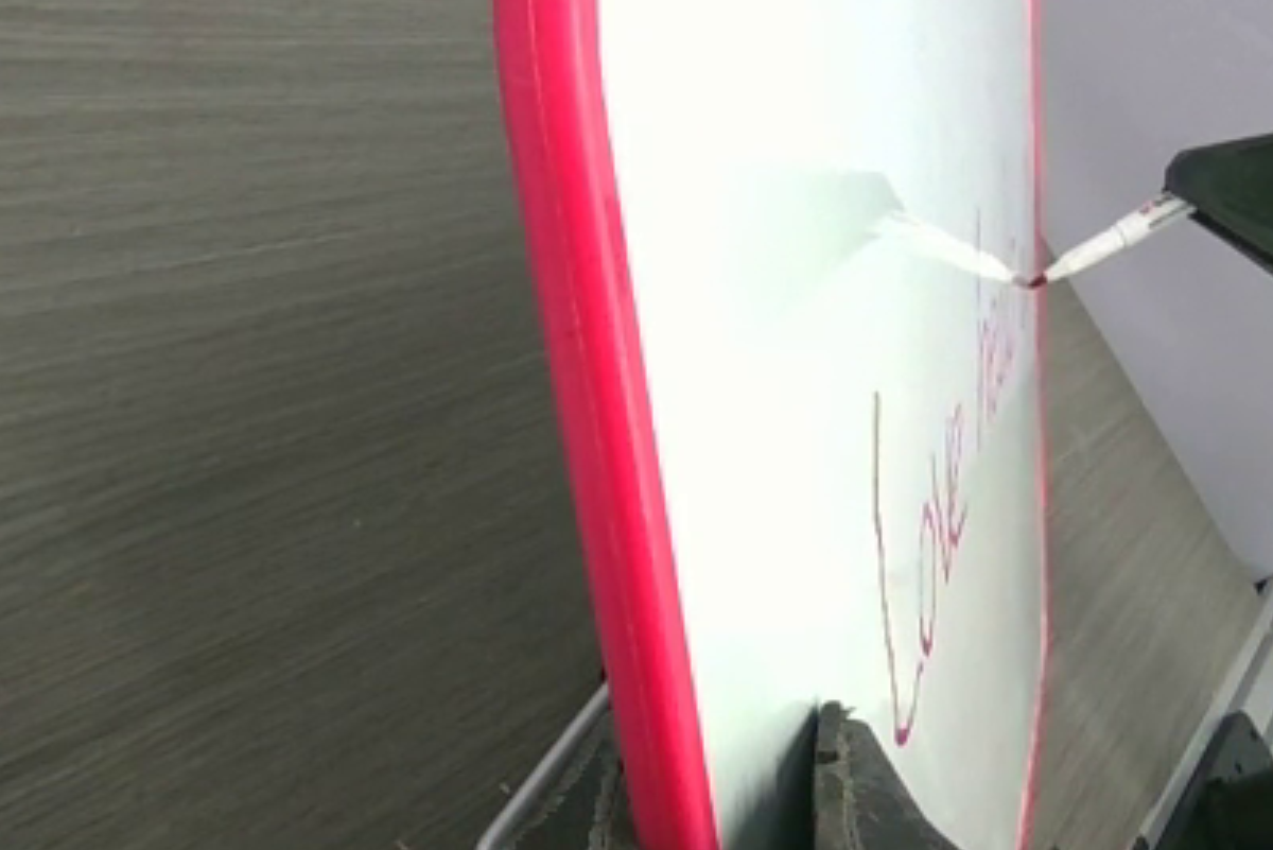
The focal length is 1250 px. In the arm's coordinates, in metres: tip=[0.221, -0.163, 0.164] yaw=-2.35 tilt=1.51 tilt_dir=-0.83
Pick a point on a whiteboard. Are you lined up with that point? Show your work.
Whiteboard: at (806, 17)
Spot straight below the gripper: (729, 742)
Error right in the picture ≈ -0.031 m (as if seen from straight overhead; perspective puts the point's pixel right of the landing spot)
Error up in the picture ≈ 0.060 m
Picture right, in the arm's axes = (cos(yaw), sin(yaw)) = (cos(-2.35), sin(-2.35)) = (-0.703, -0.711)
Picture up, in the arm's axes = (-sin(yaw), cos(yaw)) = (0.711, -0.703)
Move = error right * picture right + error up * picture up = -0.031 * (-0.703, -0.711) + 0.060 * (0.711, -0.703) = (0.064, -0.020) m
Goal = tip + move = (0.221, -0.163) + (0.064, -0.020) = (0.285, -0.183) m
Distance to move = sqrt(0.064^2 + (-0.020)^2) = 0.067 m
Lined up (within 0.02 m)? 0.067 >= 0.02, so no
